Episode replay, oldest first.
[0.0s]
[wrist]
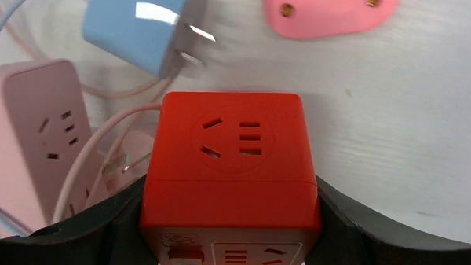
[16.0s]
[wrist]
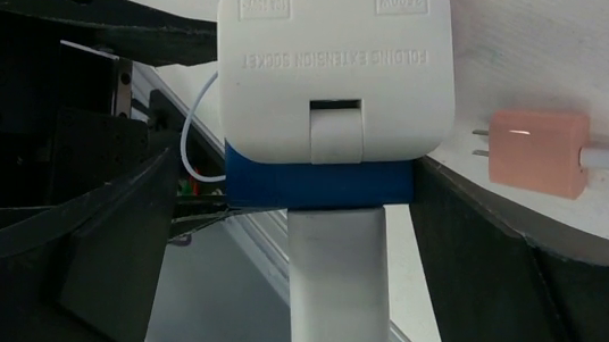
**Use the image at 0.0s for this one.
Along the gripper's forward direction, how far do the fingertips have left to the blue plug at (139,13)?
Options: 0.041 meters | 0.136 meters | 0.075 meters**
0.041 meters

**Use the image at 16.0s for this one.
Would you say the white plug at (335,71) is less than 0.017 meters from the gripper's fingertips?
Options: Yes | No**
No

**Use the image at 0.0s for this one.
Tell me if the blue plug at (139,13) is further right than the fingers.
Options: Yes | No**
No

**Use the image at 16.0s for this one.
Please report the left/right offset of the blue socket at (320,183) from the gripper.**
0.009 meters to the right

